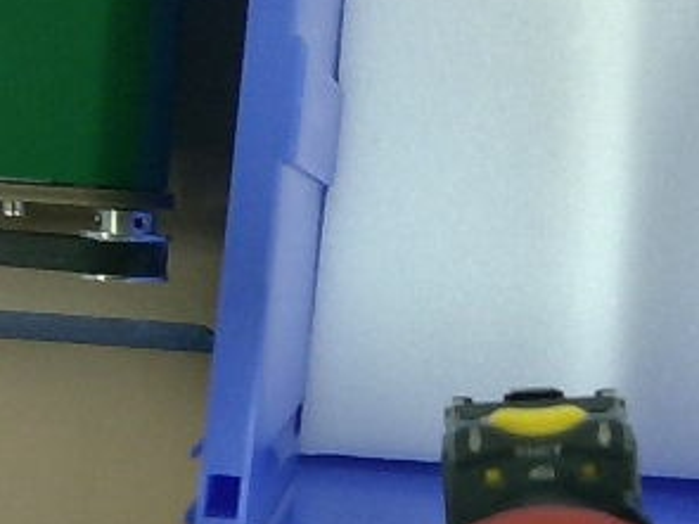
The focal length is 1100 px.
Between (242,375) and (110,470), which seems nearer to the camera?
(242,375)

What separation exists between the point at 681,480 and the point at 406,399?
0.10 m

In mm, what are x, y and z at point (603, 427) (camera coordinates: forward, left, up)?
(158, -37, -24)

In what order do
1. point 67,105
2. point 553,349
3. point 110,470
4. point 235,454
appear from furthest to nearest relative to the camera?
1. point 110,470
2. point 553,349
3. point 67,105
4. point 235,454

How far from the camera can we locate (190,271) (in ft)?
1.30

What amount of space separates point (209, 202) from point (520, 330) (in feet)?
0.39

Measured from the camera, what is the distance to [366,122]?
0.38m

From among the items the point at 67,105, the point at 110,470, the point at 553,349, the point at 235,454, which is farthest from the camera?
the point at 110,470

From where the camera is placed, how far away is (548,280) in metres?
0.38

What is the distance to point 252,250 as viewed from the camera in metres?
0.27

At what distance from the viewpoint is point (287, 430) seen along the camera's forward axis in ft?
1.12

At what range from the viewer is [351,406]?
37.8 centimetres

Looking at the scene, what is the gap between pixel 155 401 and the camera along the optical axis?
40.1 cm

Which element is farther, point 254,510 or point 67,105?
point 67,105

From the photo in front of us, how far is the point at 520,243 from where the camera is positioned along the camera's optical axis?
37.6 cm

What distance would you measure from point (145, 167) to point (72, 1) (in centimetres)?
5.3

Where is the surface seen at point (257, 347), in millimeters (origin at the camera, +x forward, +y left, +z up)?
(273, 22, -21)

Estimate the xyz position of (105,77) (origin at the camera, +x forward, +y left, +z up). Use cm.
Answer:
(33.1, 7.2, 5.5)

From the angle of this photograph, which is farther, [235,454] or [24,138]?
[24,138]

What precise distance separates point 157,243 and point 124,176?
23mm

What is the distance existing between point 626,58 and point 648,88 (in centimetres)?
1.3

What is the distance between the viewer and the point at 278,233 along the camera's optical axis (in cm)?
27.9
